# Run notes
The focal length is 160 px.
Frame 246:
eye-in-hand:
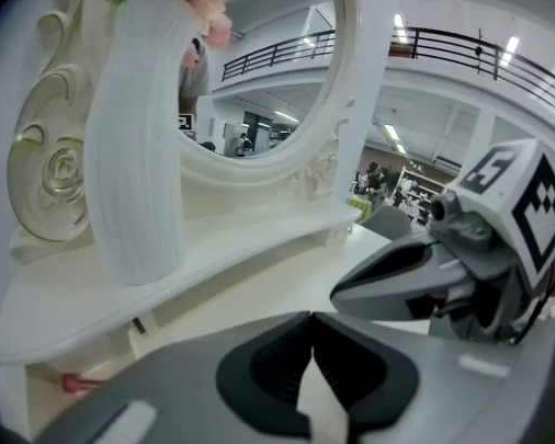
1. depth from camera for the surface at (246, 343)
62 millimetres
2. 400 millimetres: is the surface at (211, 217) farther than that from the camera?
no
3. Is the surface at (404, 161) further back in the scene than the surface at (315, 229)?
yes
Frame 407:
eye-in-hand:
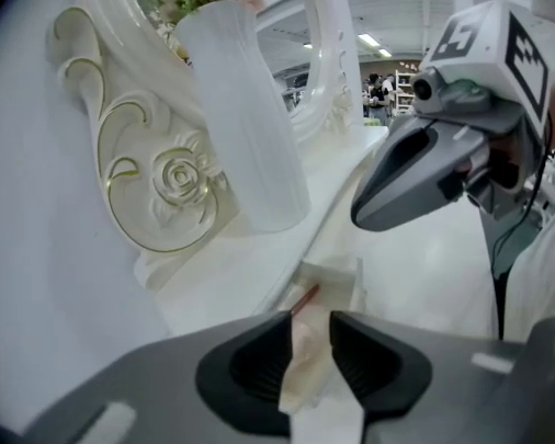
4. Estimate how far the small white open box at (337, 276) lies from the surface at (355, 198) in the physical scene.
98 millimetres
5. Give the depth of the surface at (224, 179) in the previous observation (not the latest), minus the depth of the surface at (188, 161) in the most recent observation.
80 millimetres
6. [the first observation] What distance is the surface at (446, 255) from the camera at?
75 millimetres
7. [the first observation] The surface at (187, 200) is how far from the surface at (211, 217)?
50 millimetres
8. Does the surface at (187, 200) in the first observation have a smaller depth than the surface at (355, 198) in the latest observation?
no
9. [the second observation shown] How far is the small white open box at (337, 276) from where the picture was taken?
174 millimetres
